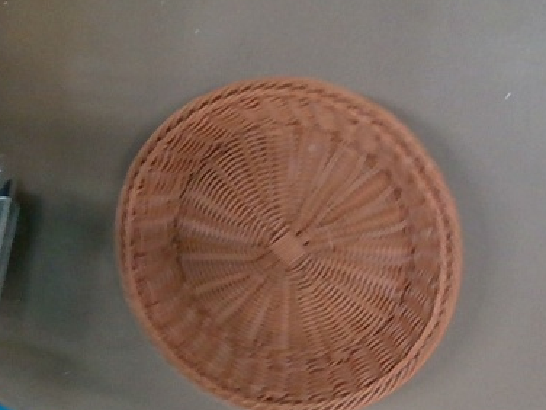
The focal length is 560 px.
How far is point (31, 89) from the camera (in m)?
0.523
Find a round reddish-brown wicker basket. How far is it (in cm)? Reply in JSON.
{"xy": [288, 227], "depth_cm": 49.8}
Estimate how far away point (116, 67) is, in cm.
50.4
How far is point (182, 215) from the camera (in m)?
0.515
